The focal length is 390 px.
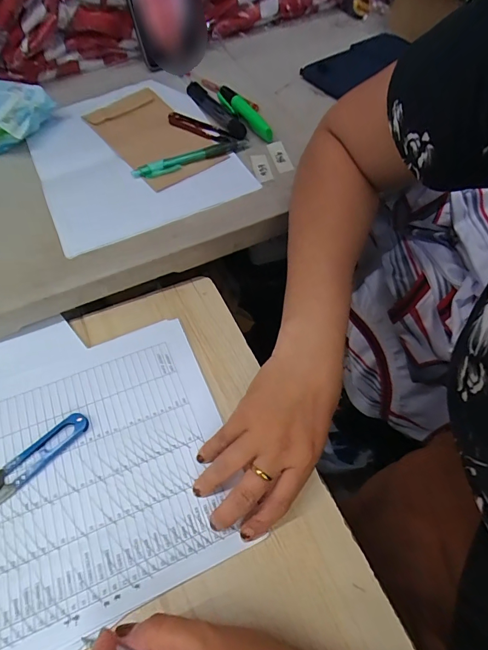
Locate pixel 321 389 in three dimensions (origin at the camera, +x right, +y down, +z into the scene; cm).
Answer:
(5.9, 4.9, 29.4)

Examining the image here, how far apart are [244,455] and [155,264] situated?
0.674 ft

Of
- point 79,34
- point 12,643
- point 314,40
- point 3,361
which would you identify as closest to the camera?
point 12,643

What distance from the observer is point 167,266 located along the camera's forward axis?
1.295 ft

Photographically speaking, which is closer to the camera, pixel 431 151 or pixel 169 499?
pixel 431 151

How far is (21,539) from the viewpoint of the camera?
28.9 cm

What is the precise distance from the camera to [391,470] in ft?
1.42

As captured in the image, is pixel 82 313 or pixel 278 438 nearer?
pixel 278 438

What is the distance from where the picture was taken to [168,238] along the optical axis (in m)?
0.39

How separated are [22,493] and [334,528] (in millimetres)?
245

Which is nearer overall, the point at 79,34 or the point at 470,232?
the point at 470,232

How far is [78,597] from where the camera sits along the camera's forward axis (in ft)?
0.89

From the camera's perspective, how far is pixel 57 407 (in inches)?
13.57

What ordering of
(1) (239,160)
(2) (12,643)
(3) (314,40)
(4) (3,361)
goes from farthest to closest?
(3) (314,40)
(1) (239,160)
(4) (3,361)
(2) (12,643)

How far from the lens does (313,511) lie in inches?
12.02

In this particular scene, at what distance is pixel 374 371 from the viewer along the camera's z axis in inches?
23.96

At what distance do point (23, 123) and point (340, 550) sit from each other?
558 mm

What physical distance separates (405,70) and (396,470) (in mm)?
380

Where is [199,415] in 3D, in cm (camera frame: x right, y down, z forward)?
(-4.0, 8.1, 34.7)

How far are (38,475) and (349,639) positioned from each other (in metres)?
0.26

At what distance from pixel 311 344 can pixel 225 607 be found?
0.645 feet

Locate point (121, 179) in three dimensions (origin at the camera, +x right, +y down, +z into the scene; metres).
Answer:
(-0.139, -0.165, 0.439)

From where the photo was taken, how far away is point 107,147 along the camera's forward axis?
19.08 inches
